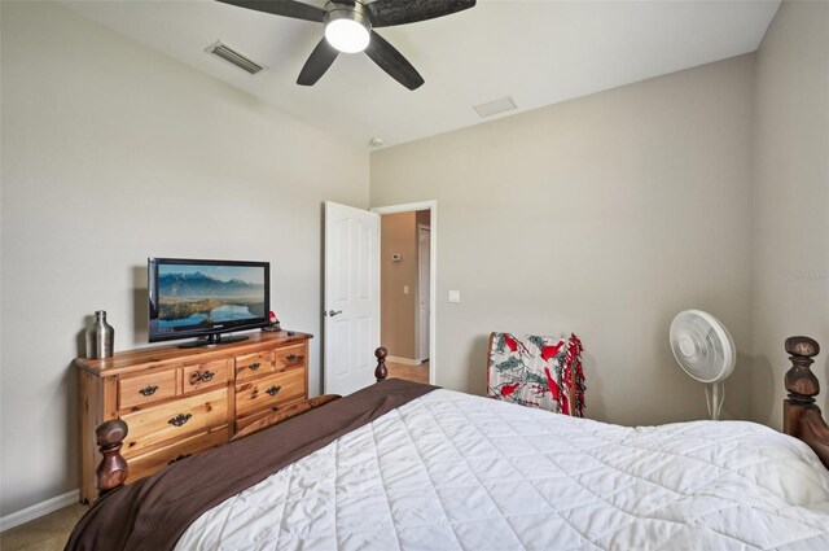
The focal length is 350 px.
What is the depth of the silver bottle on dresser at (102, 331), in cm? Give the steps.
Edges: (101, 310), (99, 359)
Real size ≈ 28.2 cm
Apparent size = √((101 - 99)² + (359 - 310)²) = 49 px
Depth = focal length × real size / apparent size = 350 × 28.2 / 49 = 201.4 cm
